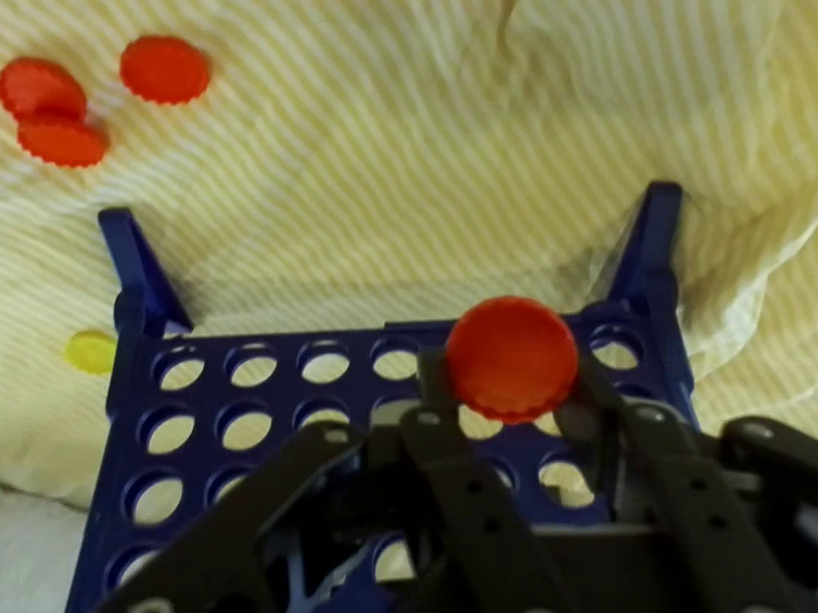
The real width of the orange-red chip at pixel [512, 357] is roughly 31 mm.
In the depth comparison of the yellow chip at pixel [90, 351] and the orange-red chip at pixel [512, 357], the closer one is the orange-red chip.
